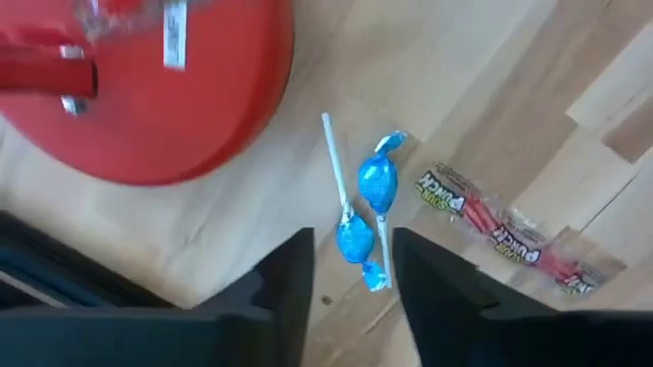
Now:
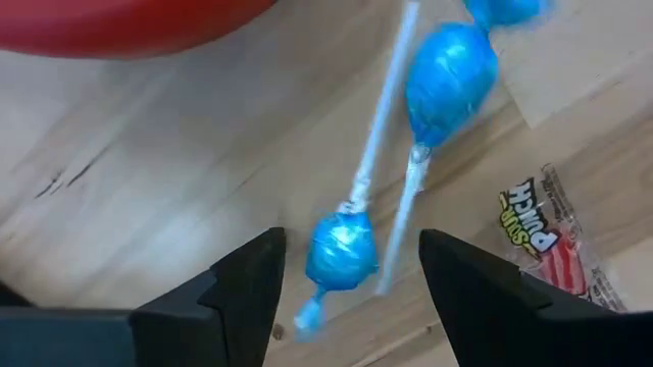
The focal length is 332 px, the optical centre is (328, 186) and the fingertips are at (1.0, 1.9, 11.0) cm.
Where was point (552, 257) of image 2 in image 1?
[467, 211]
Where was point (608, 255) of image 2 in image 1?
[512, 200]
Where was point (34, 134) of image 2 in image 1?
[173, 219]
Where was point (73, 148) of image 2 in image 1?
[193, 221]
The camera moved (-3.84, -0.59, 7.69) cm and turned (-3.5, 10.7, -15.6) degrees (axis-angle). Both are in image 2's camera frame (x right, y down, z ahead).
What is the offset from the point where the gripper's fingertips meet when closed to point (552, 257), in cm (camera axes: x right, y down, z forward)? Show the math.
Match in image 1: (467, 211)
Lens distortion: small
Without the rotation = (467, 211) rotated by (3.5, -10.7, 15.6) degrees = (391, 216)
Disparity in x = 391 − 552 = -161 px
Pixels from centre = 391 − 328 = 63 px
Depth = (focal length × move right − pixels from centre × move ahead) / disparity = (332 × (-3.84) − 63 × 7.69) / (-161) = (-1274.88 − 484.47) / (-161) = -1759.35 / (-161) = 10.9 cm
Right of the camera ≈ 7.5 cm
Down from the camera ≈ 2.4 cm
Offset = (right, down, depth) − fingertips = (7.5, 2.4, 10.9) − (1.0, 1.9, 11.0) = (6.5, 0.5, -0.1) cm
Between the fingers? no
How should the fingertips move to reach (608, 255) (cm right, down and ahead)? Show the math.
Match in image 1: (512, 200)
Lens distortion: small
Without the rotation = (512, 200) rotated by (3.5, -10.7, 15.6) degrees = (431, 217)
Disparity in x = 431 − 608 = -177 px
Pixels from centre = 431 − 328 = 103 px
Depth = (focal length × move right − pixels from centre × move ahead) / disparity = (332 × (-3.84) − 103 × 7.69) / (-177) = (-1274.88 − 792.07) / (-177) = -2066.95 / (-177) = 11.7 cm
Right of the camera = (x − centre x) × depth / focal length = (608 − 328) × 11.7 / 332 = 9.9 cm
Down from the camera = (y − centre y) × depth / focal length = (255 − 186) × 11.7 / 332 = 2.4 cm
Offset = (right, down, depth) − fingertips = (9.9, 2.4, 11.7) − (1.0, 1.9, 11.0) = (8.9, 0.5, 0.7) cm
Between the fingers? no
